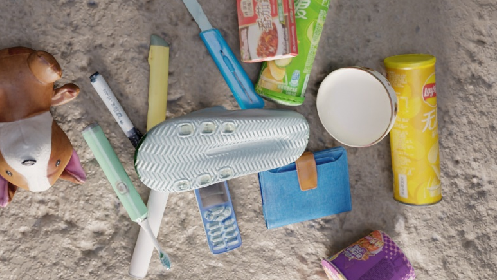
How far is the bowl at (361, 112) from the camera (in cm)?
83.1
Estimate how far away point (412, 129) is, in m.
0.82
